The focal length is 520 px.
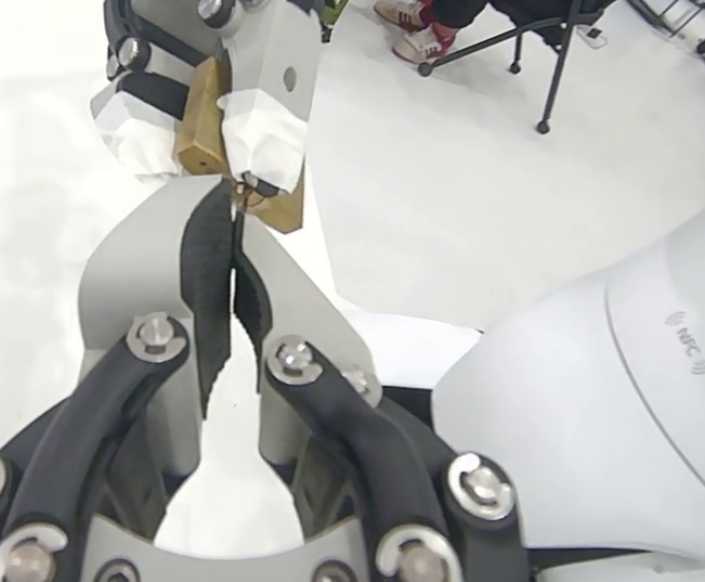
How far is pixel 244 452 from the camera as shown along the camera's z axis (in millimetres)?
343

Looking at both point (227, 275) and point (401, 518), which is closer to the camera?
point (401, 518)

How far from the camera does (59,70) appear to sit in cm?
40.9

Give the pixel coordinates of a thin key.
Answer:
(240, 209)

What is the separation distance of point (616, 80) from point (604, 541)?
3.947 meters

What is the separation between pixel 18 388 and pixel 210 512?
0.444ft

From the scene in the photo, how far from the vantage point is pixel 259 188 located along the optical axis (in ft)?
0.402

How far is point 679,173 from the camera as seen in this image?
3232 mm

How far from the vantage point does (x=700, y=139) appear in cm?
378.6

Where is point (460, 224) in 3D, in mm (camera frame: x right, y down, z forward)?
(350, -219, 1787)

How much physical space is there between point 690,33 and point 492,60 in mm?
3256

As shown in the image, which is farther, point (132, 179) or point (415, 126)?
point (415, 126)

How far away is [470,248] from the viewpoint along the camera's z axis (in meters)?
1.743

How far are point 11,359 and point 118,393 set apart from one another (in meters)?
0.273

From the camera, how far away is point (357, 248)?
1450mm

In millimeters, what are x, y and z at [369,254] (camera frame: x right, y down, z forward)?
(46, -102, 1465)

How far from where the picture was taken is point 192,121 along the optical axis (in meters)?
0.121

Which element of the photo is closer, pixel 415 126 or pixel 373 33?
pixel 415 126
